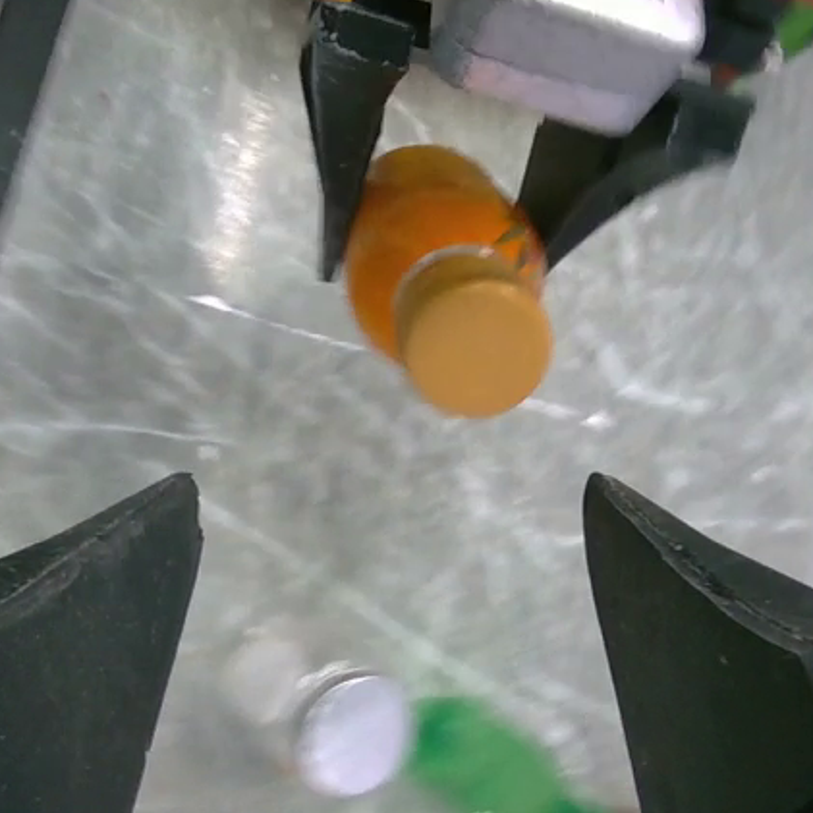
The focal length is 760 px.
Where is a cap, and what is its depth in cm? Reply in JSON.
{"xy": [356, 732], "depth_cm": 34.0}
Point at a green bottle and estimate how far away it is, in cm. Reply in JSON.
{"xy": [489, 771], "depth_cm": 41.3}
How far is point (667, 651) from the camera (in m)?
0.098
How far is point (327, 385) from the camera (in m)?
0.479
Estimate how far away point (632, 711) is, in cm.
11.5
